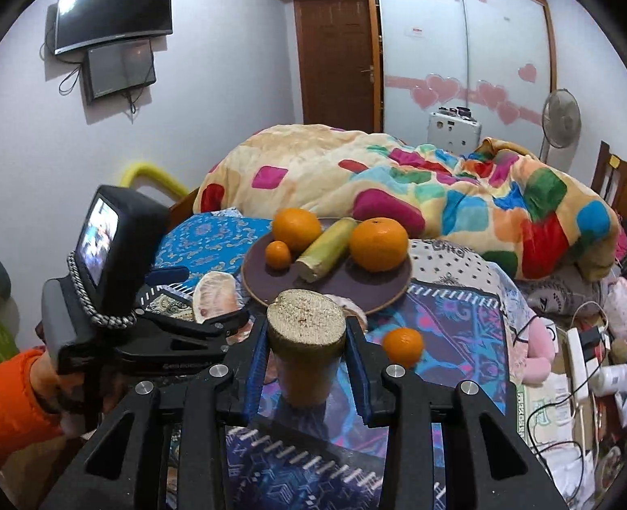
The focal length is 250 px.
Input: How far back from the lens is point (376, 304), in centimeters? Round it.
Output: ~22 cm
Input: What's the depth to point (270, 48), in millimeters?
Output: ~1801 mm
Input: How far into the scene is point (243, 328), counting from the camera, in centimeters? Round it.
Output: ~21 cm
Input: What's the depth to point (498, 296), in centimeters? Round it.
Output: ~24 cm
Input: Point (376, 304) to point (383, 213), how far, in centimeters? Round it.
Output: ~29 cm
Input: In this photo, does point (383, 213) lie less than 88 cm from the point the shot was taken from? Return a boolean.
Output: true
